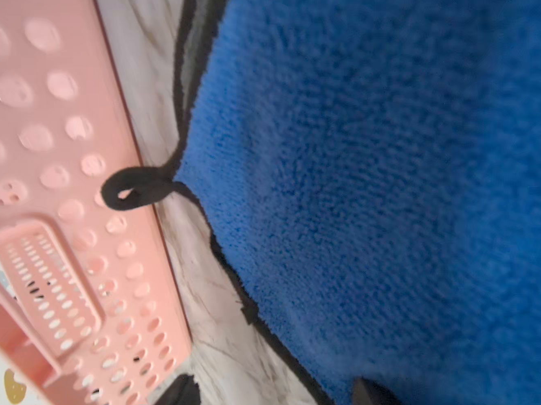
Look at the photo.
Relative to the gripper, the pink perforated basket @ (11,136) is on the left.
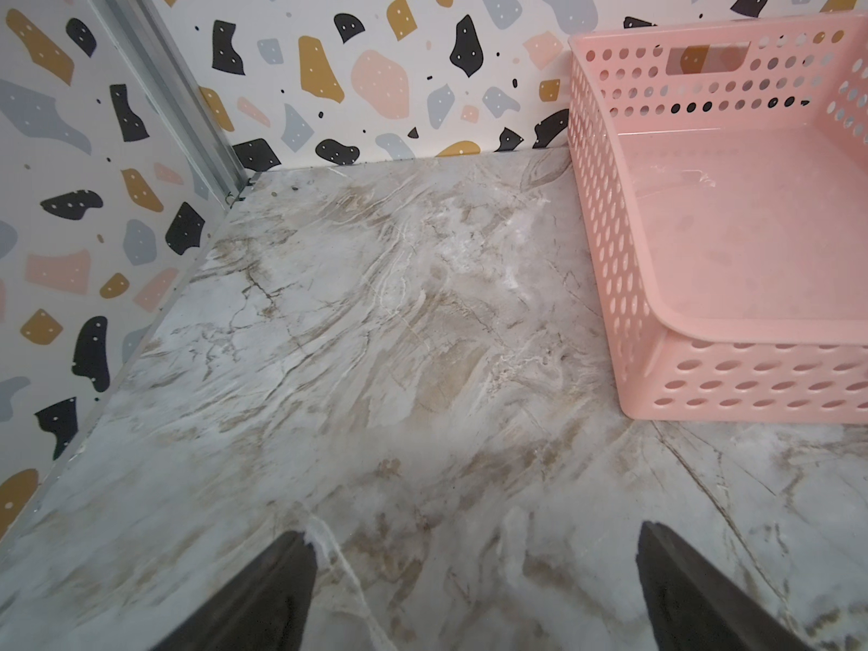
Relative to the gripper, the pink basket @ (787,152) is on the right.
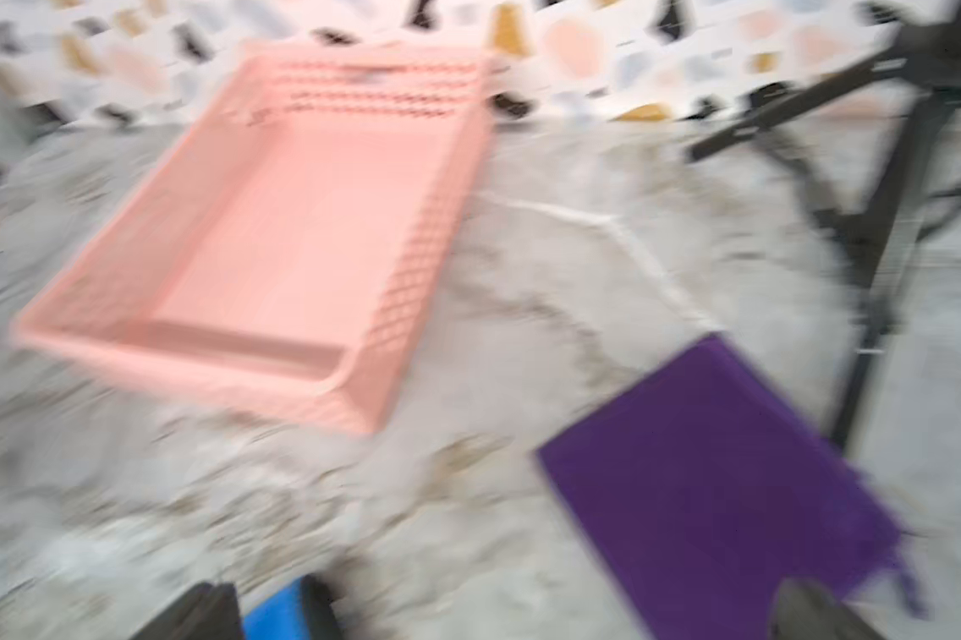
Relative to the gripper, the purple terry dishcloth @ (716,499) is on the right.
